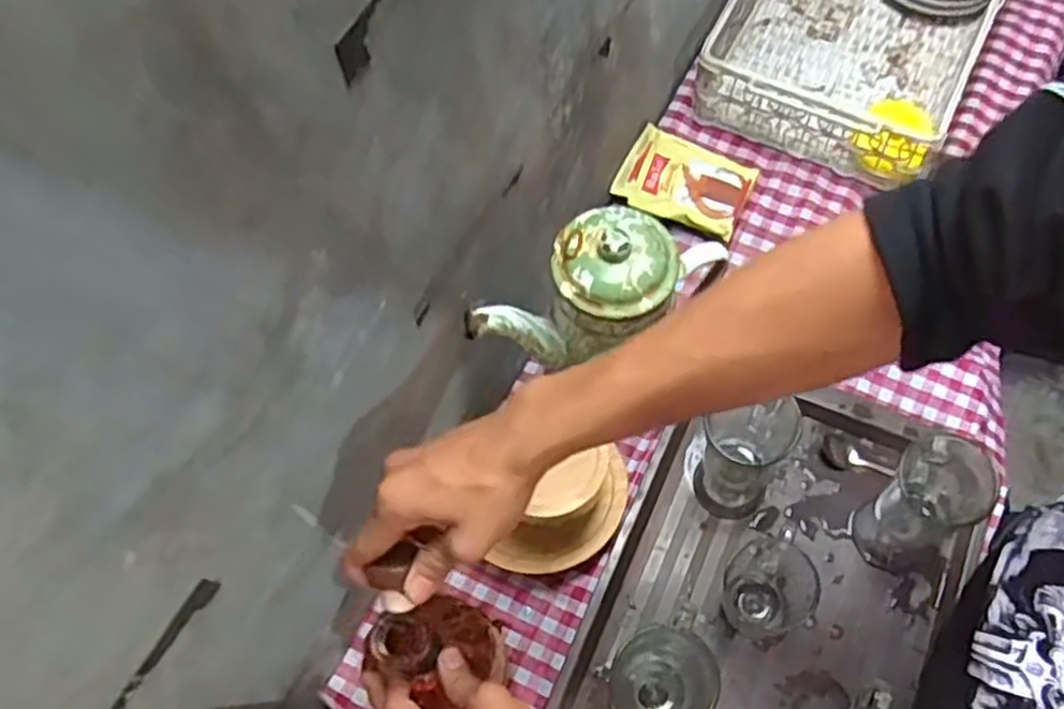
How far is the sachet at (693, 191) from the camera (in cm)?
80.2
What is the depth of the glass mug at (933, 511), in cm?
67.8
